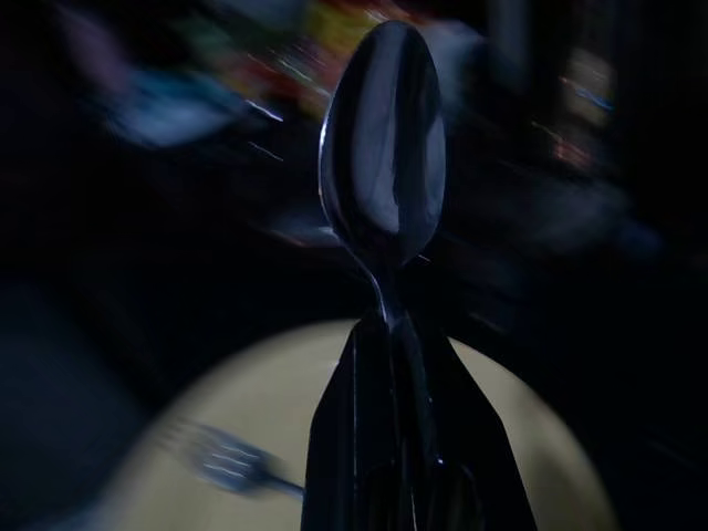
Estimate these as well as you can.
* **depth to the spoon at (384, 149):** 0.114 meters.
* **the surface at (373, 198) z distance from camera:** 0.113 meters.
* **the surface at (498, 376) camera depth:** 0.221 meters.
